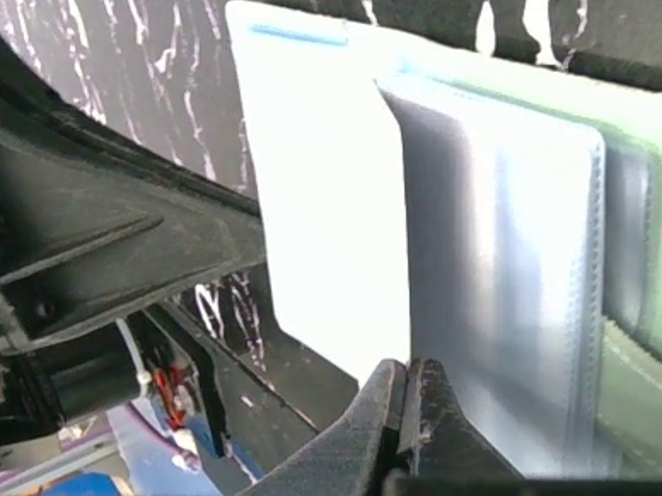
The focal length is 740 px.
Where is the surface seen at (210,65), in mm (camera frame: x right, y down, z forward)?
(-39, -61, 261)

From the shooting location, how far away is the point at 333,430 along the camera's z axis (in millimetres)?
104

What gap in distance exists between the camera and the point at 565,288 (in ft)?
0.405

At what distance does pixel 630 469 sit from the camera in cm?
12.9

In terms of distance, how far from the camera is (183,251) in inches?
9.39

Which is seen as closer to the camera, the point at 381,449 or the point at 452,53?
the point at 381,449

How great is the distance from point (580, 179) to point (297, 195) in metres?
0.102

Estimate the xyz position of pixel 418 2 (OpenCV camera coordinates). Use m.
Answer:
(0.019, -0.051, 0.156)

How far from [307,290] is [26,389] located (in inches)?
10.61

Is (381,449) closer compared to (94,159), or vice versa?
(381,449)

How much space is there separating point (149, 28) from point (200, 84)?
0.044 m

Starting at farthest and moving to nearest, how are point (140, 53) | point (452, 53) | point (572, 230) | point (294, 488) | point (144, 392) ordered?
1. point (144, 392)
2. point (140, 53)
3. point (452, 53)
4. point (572, 230)
5. point (294, 488)

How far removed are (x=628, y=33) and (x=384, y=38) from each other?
6.4cm

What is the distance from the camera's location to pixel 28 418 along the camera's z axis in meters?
0.411

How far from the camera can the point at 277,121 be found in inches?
7.98

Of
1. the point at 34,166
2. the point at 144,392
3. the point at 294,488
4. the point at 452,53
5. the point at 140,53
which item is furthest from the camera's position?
the point at 144,392

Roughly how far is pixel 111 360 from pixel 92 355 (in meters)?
0.010

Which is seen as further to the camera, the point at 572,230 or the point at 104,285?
the point at 104,285

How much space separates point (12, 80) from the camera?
0.239 m

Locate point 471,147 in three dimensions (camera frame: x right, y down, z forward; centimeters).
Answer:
(2.6, -1.9, 13.5)

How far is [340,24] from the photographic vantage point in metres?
0.179

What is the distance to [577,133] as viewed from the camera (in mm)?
113

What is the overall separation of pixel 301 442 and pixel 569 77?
0.226 metres
